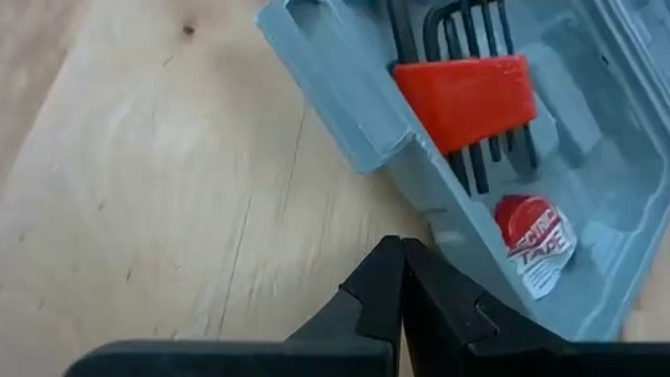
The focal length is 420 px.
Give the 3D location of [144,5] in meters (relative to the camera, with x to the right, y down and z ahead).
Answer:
(-0.046, -0.044, 0.101)

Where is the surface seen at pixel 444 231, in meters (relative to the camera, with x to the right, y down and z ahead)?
(0.029, 0.011, 0.107)

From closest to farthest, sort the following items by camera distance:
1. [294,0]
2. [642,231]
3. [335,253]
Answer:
1. [294,0]
2. [335,253]
3. [642,231]

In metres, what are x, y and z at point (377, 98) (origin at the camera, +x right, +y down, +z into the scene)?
(0.009, -0.019, 0.088)

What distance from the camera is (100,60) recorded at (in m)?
0.094

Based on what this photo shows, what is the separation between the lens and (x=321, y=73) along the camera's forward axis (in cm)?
8.7

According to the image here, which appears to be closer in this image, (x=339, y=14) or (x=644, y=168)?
(x=339, y=14)

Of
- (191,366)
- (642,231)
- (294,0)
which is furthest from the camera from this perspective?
(642,231)

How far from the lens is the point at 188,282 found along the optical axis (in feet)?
0.304

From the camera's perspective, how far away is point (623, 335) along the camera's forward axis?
0.157 meters

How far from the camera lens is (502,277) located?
10.5 cm

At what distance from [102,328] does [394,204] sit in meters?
0.077

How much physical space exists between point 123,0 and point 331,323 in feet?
0.293

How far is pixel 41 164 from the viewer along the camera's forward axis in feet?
0.280

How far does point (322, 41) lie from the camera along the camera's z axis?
8.8cm

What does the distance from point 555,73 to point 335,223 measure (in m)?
0.103

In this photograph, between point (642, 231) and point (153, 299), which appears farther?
point (642, 231)

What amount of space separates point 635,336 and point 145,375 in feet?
0.628

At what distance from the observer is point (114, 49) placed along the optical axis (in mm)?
96

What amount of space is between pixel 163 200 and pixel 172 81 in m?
0.029

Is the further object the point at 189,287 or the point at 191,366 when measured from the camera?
the point at 189,287

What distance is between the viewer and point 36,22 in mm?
90
